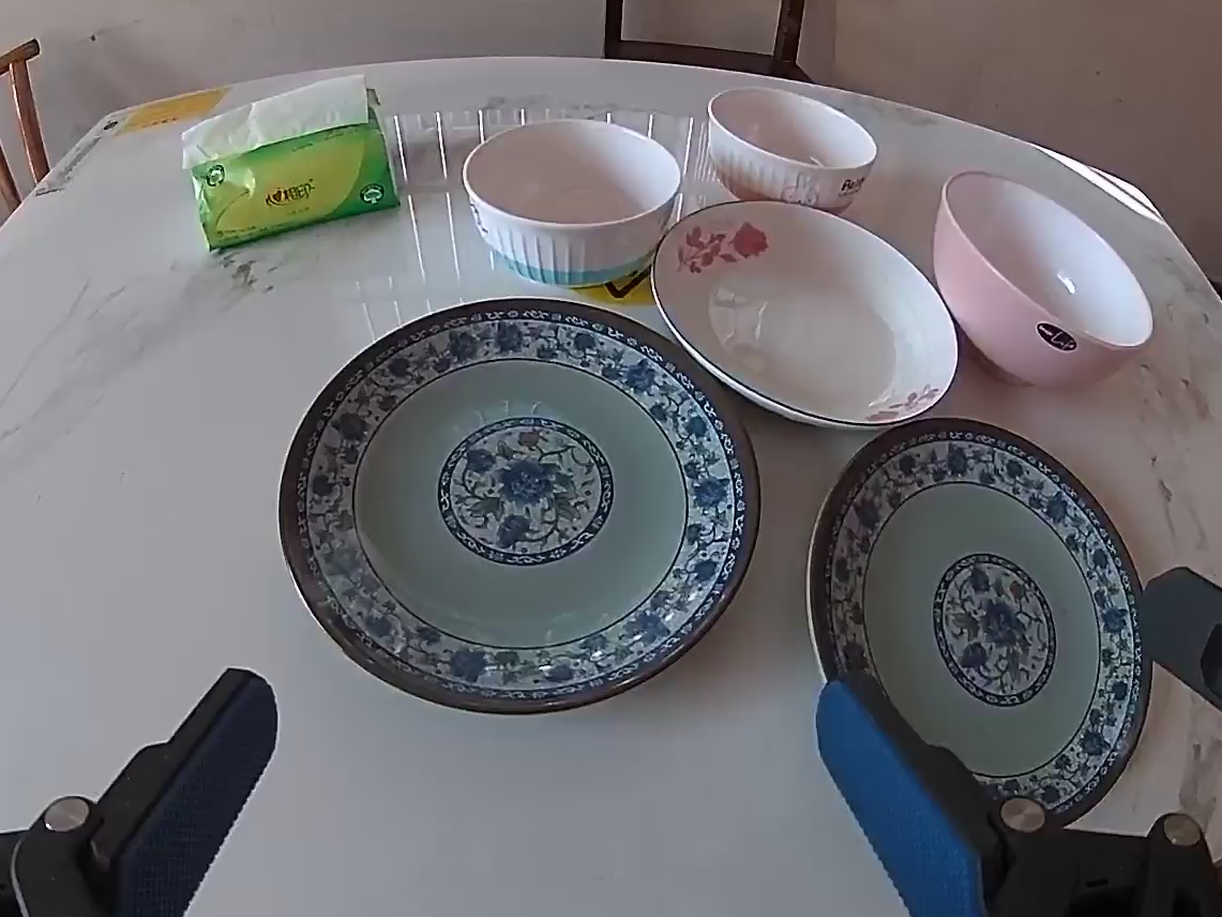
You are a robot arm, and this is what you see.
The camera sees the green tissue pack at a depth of 36 centimeters.
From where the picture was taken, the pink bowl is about 32 centimeters away.
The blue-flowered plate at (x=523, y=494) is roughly 20 centimeters across.
